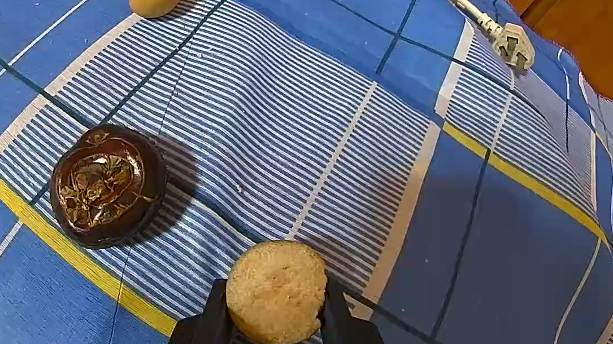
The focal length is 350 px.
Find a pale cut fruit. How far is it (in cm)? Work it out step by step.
Location: (275, 286)
Edge pixels: (226, 292), (324, 292)
Size in pixels = 324 - 226 = 98 px
Physical size ≈ 3.0 cm
Depth = focal length × physical size / size in pixels = 350 × 3.0 / 98 = 10.7 cm
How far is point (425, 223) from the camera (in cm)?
15.1
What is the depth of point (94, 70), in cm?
14.5
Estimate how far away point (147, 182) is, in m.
0.11
